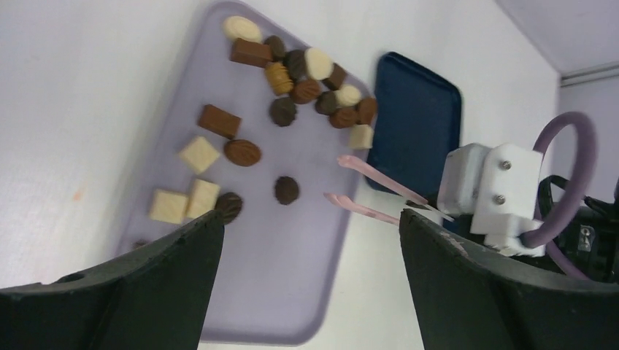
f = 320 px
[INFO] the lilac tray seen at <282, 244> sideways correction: 3.1 cm left.
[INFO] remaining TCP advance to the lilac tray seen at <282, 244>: 7.3 cm.
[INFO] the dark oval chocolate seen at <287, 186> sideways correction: 2.5 cm left.
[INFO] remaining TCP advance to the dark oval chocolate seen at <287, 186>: 11.6 cm.
